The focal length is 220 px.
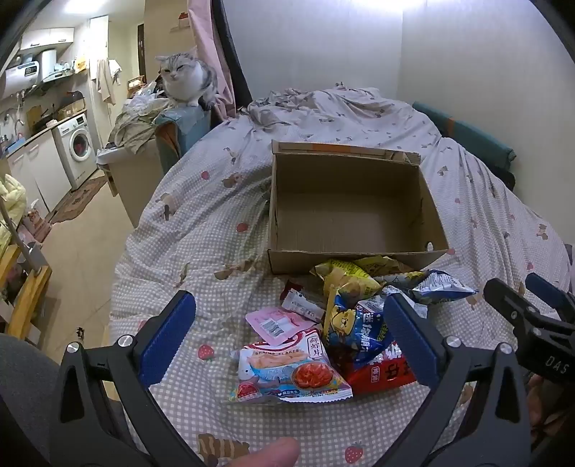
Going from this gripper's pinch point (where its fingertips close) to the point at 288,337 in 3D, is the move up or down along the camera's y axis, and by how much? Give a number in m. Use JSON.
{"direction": "down", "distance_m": 0.088}

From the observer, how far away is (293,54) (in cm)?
127.0

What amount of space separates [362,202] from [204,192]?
34.5cm

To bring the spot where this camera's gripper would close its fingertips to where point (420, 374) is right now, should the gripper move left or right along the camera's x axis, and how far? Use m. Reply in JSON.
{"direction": "right", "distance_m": 0.052}

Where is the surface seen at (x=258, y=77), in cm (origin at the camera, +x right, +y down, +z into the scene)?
(-22.4, -113.1, 135.0)

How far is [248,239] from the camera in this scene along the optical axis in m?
0.399

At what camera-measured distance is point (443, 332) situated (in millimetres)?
254

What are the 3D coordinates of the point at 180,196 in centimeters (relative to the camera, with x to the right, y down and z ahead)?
(-23.8, -7.5, 44.8)

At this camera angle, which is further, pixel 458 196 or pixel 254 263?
pixel 458 196

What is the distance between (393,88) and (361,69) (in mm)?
348

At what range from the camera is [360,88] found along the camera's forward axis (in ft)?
4.624

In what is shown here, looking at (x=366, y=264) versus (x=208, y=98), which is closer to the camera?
(x=366, y=264)

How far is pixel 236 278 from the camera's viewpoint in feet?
1.075

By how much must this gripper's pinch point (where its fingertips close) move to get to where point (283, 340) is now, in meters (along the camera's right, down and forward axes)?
(-0.006, 0.089, 0.097)

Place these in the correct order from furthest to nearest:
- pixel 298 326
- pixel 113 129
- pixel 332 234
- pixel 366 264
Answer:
pixel 113 129 > pixel 332 234 > pixel 366 264 > pixel 298 326

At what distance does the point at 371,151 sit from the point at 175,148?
19.95 inches

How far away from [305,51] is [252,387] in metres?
1.855

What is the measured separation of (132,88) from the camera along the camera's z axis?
2341 millimetres

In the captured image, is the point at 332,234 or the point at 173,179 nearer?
the point at 332,234

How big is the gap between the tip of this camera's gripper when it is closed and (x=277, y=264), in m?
0.185

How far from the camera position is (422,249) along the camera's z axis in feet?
1.171

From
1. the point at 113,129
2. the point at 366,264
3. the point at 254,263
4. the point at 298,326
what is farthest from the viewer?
the point at 113,129

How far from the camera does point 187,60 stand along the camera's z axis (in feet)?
1.404

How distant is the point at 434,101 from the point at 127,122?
1.833m

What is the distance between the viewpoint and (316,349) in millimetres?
204

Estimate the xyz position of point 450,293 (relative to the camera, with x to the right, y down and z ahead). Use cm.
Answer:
(21.6, 8.5, 23.0)

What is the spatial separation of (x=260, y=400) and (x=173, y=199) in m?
0.415
